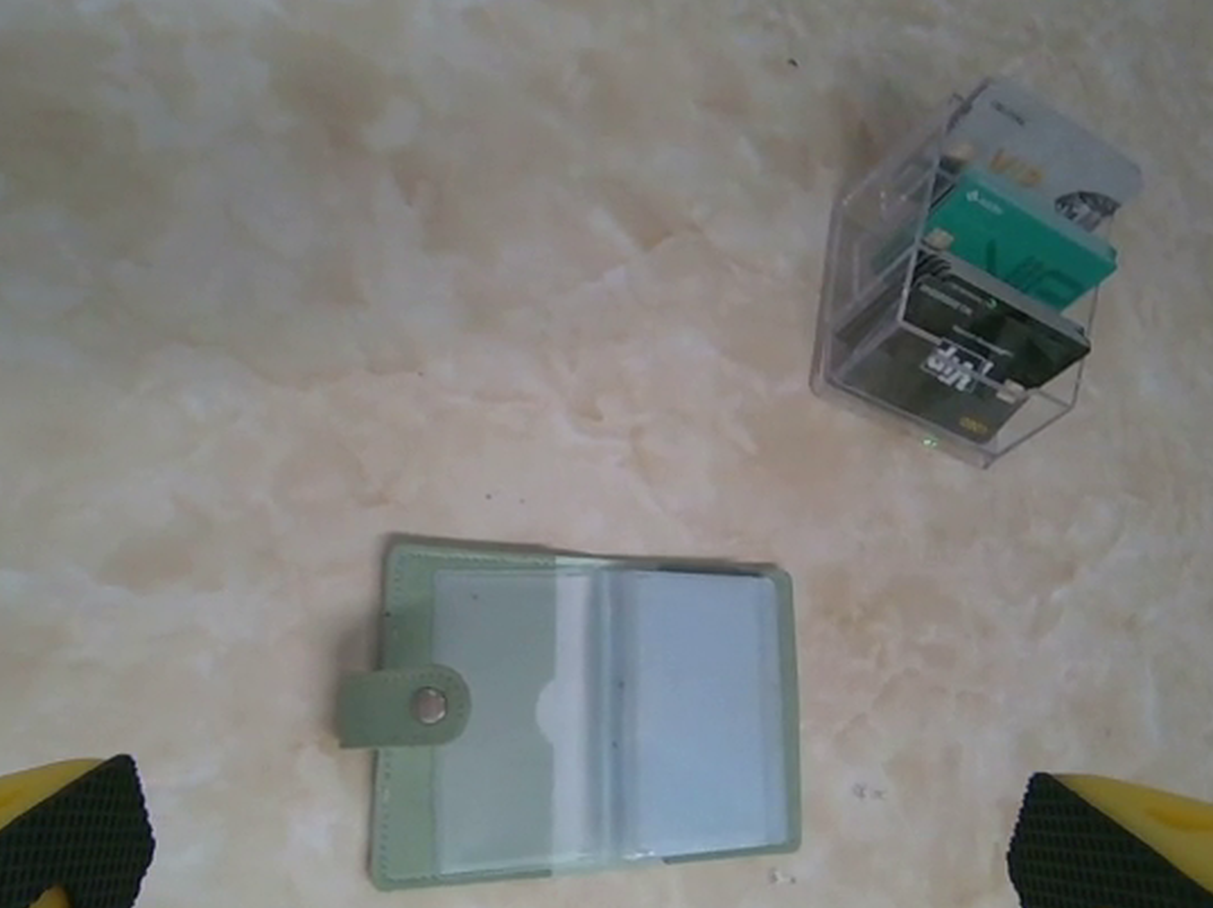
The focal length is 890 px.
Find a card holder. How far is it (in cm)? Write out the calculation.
Location: (622, 735)
Endpoints: (561, 556), (576, 869)
Span in the image = sqrt((576 - 561)**2 + (869 - 556)**2) = 313 px
Real span ~ 10.3 cm
Distance from the camera = focal length * real span / span in the image = 890 * 10.3 / 313 = 29.3 cm
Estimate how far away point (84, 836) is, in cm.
8.4
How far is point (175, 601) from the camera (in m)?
0.256
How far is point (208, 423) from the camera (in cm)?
27.0
